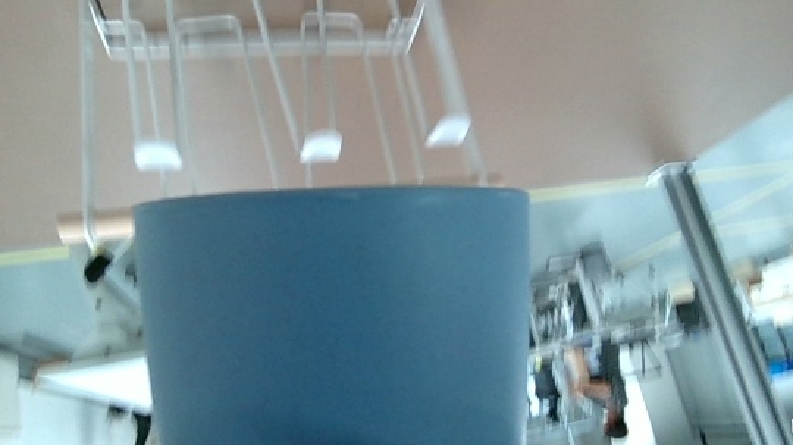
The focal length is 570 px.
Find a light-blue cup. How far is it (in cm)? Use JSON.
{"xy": [337, 332], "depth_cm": 8.1}
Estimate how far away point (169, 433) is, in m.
0.094
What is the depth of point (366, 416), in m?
0.083
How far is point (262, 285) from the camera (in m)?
0.080
